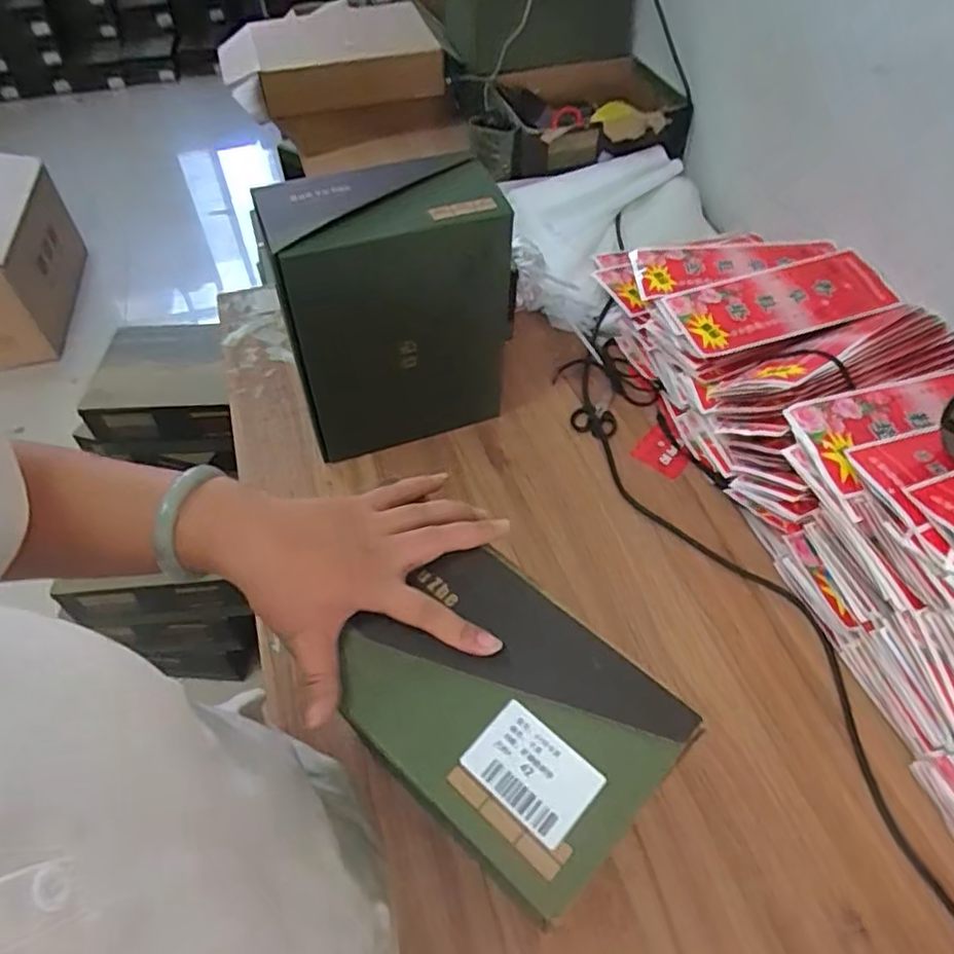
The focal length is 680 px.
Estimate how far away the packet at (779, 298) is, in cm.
91.4
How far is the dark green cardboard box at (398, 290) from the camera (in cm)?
83.8
